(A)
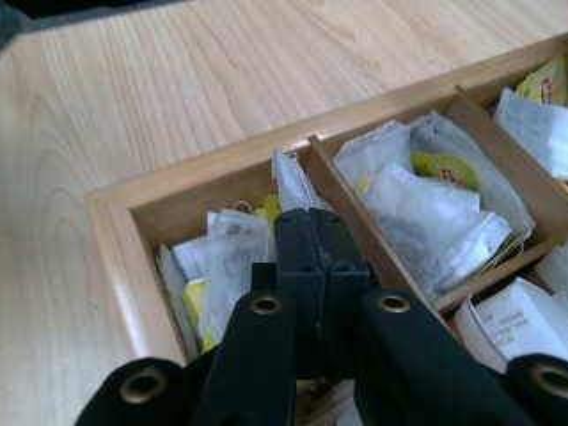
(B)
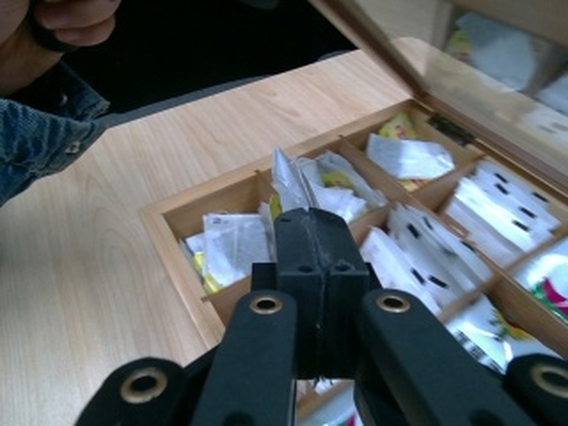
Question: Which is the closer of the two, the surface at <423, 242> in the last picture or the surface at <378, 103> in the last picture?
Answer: the surface at <423, 242> in the last picture

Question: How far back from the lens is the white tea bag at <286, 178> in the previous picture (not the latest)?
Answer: 110 millimeters

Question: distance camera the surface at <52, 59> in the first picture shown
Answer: 260 millimeters

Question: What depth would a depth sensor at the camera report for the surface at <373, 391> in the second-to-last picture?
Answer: 72 millimeters

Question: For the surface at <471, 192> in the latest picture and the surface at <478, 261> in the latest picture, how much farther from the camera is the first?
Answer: 51 millimeters

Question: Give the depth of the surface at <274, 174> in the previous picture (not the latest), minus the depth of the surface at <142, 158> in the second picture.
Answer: -248 millimeters

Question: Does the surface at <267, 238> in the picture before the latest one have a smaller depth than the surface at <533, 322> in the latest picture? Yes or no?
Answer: yes

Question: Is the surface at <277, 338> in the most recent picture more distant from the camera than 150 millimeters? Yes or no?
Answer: no

